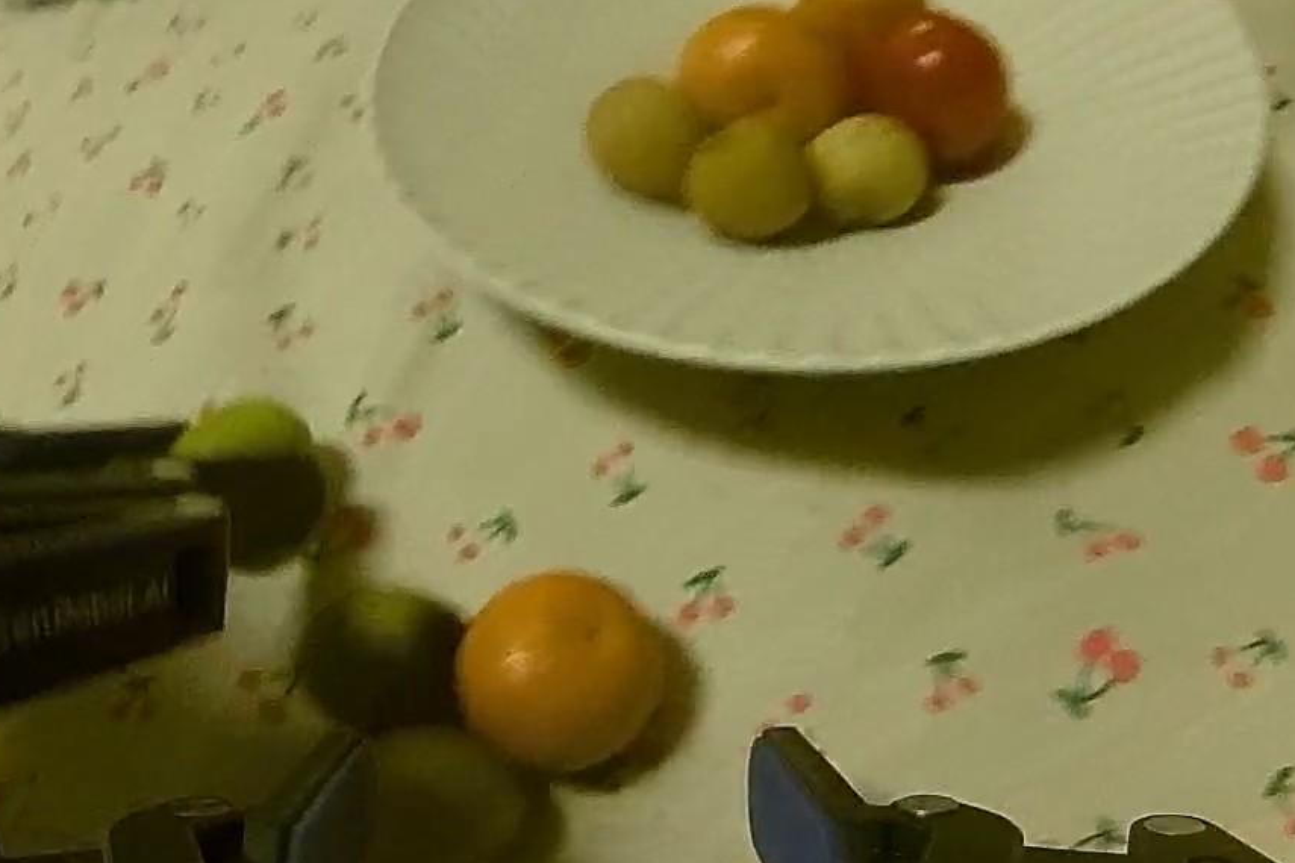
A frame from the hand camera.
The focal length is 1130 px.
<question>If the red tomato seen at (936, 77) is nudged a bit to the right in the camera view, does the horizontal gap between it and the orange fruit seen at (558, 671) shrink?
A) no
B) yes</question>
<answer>A</answer>
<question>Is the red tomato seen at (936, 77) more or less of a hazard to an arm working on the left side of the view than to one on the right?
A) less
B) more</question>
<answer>A</answer>
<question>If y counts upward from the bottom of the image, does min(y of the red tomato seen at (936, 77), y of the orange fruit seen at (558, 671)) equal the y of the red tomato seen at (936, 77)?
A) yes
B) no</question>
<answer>B</answer>
